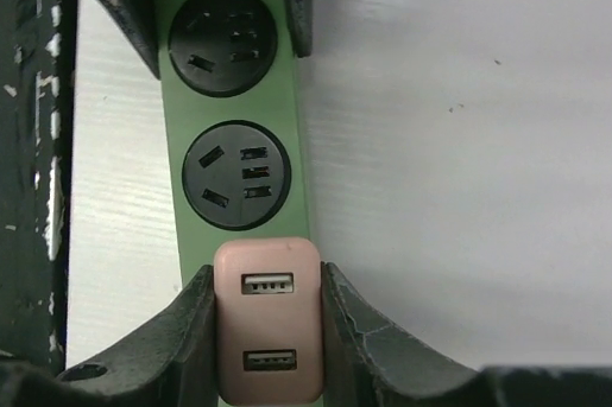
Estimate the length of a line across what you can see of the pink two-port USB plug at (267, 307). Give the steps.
Actual size ≈ 4.1 cm
Edges: (265, 239), (272, 406)
Apparent size = √((272 - 265)² + (406 - 239)²) = 167 px
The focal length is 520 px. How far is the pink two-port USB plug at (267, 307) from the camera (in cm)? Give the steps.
Distance = focal length · actual size / apparent size = 520 · 4.1 / 167 = 12.8 cm
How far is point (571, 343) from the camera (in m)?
0.211
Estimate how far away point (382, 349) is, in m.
0.084
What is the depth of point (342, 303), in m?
0.109
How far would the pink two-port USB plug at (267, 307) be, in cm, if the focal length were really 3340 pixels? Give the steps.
Distance = focal length · actual size / apparent size = 3340 · 4.1 / 167 = 82.0 cm
